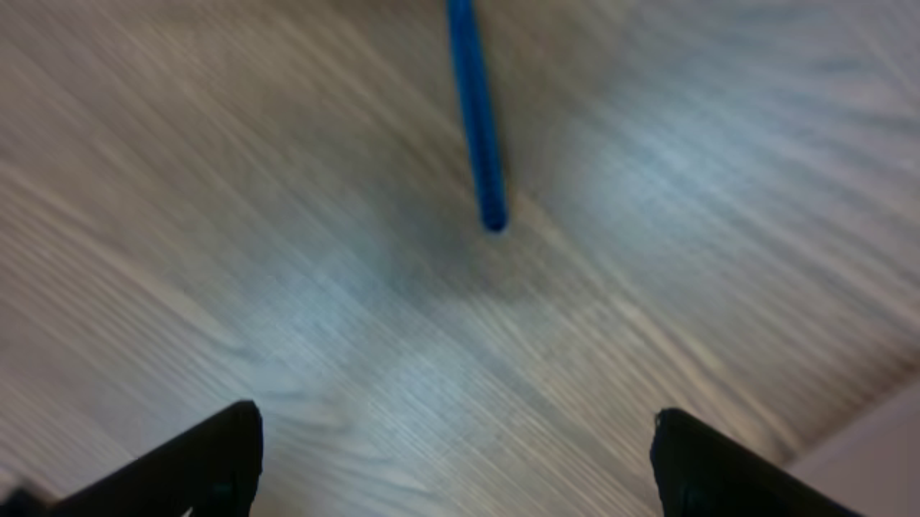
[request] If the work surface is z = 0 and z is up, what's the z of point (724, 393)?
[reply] 0.000 meters.
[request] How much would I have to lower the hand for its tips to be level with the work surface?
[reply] 0.132 meters.
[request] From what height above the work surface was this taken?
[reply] 0.212 meters.
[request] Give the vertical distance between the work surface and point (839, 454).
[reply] 0.015 meters.
